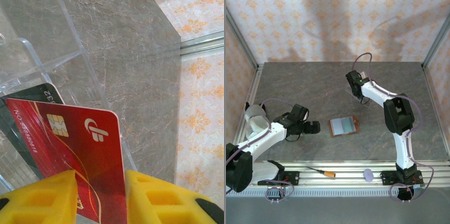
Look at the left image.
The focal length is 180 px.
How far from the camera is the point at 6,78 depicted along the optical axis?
0.143 m

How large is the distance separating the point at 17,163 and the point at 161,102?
0.977ft

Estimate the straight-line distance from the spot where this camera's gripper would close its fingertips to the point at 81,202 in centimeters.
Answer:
2.4

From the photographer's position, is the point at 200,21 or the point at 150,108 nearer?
the point at 150,108

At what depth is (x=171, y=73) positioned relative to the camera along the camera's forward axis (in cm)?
42.3

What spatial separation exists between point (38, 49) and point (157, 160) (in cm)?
28.9

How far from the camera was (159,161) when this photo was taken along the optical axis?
365 millimetres

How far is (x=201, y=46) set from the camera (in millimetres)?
482

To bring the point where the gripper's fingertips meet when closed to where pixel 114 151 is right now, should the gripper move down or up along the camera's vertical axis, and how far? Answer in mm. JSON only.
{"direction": "up", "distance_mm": 19}

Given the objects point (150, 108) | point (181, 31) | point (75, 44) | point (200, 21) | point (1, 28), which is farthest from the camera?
point (181, 31)

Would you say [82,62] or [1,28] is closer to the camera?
[1,28]

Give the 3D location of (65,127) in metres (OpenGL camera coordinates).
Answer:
(-0.020, -0.007, -0.078)

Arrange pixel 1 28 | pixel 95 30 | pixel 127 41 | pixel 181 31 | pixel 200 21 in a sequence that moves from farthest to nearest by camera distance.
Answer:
pixel 181 31 → pixel 200 21 → pixel 127 41 → pixel 95 30 → pixel 1 28

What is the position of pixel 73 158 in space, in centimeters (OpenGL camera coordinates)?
(-1.9, -2.2, -8.7)

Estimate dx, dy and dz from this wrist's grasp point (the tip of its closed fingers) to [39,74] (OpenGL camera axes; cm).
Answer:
(-6.2, 6.9, -7.2)

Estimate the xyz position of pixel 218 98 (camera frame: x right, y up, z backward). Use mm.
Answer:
(259, 33, -458)

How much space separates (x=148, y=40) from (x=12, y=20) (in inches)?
9.88

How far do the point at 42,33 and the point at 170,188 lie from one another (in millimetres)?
168

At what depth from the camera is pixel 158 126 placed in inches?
14.40

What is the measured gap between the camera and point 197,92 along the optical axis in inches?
19.33

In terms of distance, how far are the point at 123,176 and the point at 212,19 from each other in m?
0.467

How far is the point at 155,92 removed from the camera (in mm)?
357

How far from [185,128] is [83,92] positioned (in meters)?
0.368

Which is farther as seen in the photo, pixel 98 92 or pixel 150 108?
pixel 150 108

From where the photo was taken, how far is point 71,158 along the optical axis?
88mm

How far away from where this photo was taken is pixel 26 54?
156mm

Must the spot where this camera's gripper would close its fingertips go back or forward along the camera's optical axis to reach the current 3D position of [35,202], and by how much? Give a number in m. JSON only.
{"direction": "back", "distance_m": 0.023}
